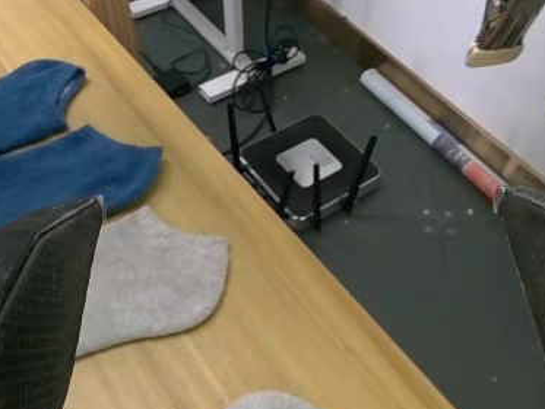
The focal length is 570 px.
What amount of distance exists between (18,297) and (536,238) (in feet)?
0.256

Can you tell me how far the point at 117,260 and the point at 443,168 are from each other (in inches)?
38.20

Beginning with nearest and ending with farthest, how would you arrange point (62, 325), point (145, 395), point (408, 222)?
point (62, 325) < point (145, 395) < point (408, 222)

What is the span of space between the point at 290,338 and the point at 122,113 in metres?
0.229

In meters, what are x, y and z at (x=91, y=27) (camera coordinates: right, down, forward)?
(-0.173, -0.169, 0.525)

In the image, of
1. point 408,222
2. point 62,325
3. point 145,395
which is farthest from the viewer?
point 408,222

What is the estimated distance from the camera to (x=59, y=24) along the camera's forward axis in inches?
20.82

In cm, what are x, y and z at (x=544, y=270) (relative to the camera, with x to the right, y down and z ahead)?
(4.3, 1.0, 9.2)

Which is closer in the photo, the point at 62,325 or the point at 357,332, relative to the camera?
the point at 62,325

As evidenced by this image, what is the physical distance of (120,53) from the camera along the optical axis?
498 mm

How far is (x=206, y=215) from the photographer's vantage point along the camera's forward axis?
0.383m

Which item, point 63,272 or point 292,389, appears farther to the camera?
point 292,389

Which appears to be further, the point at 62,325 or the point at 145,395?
the point at 145,395

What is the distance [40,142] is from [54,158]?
0.106 feet

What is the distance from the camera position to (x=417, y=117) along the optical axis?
1255 mm

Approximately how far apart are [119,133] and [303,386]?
0.771ft

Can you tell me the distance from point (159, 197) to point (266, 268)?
0.093 m

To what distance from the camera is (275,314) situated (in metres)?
0.337

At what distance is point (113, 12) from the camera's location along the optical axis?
0.555 metres

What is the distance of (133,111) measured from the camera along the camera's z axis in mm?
448

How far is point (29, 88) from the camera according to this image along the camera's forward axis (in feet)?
1.493

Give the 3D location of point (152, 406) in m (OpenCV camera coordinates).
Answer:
(-0.062, 0.105, 0.305)

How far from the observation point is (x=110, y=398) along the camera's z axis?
1.008ft
